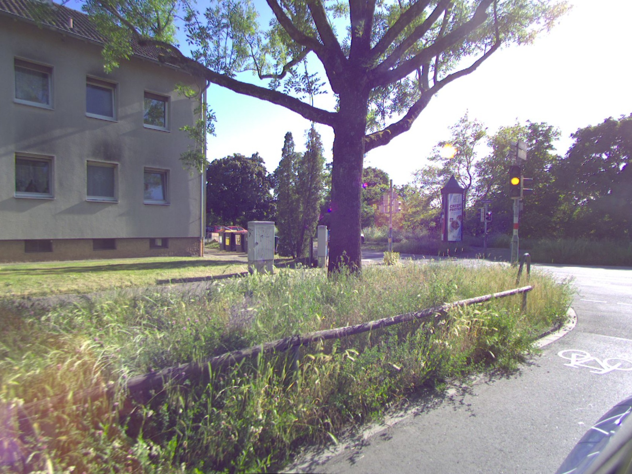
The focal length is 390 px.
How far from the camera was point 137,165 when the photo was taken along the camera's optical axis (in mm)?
13994

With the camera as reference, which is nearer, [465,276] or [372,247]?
[465,276]

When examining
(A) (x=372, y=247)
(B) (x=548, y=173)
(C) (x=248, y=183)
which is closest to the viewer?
(A) (x=372, y=247)

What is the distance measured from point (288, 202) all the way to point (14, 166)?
9.29 meters

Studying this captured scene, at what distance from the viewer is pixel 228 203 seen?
181 feet

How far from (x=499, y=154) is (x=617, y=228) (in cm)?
1134

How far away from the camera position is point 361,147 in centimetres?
673

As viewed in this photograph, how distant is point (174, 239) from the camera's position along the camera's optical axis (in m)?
15.2

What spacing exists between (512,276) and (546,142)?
121ft

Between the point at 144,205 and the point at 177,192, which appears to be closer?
the point at 144,205

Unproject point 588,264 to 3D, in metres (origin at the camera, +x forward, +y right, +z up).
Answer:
(20.67, 13.61, -1.30)

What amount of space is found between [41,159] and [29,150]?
0.57m

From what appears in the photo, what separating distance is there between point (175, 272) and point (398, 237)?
3030cm

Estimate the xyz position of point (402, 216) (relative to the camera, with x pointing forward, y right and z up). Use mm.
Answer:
(46518, 9957, 2359)

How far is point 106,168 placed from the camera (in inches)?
530

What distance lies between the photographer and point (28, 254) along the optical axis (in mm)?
11602

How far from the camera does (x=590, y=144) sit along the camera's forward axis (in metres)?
33.9

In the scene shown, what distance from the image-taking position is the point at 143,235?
46.8 feet

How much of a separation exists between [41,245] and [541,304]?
13.6m

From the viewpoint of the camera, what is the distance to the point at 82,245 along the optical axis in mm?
12746

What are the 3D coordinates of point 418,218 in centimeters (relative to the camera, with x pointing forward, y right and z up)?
(4252, 1076, 191)

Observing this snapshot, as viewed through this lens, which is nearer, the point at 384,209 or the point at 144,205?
the point at 144,205

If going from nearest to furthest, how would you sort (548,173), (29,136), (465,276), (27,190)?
(465,276), (29,136), (27,190), (548,173)
